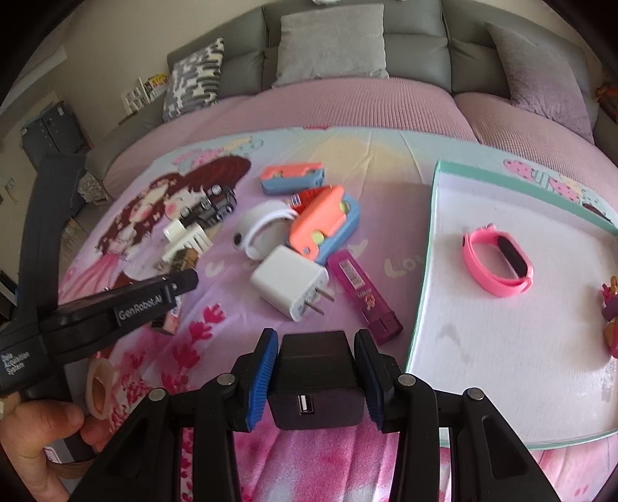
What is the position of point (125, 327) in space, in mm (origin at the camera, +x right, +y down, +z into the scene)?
(-84, 25, 80)

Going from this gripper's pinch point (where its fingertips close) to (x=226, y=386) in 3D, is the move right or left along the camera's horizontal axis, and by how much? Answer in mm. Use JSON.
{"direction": "left", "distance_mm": 32}

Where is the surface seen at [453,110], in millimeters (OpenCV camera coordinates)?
(326, -379, 384)

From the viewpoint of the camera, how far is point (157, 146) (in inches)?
25.64

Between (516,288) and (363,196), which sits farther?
(363,196)

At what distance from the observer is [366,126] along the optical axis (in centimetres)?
35.3

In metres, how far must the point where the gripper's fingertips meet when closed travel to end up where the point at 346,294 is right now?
0.055

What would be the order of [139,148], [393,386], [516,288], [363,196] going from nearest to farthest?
1. [393,386]
2. [516,288]
3. [363,196]
4. [139,148]

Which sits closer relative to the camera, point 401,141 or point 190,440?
point 190,440

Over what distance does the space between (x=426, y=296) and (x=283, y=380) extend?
0.374ft

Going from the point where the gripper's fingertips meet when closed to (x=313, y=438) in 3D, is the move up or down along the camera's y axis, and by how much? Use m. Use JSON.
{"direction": "down", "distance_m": 0.063}

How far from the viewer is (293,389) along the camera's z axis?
8.8 centimetres

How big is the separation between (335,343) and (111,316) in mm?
111

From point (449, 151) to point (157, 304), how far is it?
13.80 inches

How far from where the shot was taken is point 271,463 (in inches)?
4.38

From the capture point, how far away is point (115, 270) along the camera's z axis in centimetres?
25.1

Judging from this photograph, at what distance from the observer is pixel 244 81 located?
788 millimetres

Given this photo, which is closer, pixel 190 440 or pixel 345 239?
pixel 190 440

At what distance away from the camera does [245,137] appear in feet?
1.263

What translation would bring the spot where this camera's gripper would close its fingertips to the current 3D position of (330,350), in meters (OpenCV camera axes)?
(0.007, 0.002, -0.016)

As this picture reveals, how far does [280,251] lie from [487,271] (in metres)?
0.155

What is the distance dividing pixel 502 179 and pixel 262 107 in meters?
0.588

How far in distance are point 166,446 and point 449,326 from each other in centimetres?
16.5

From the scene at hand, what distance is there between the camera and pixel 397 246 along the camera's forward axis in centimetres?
18.7

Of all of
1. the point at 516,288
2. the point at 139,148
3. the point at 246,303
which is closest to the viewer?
the point at 516,288

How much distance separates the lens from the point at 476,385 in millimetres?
113

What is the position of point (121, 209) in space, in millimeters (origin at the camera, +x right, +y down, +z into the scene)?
(-383, -126, 347)
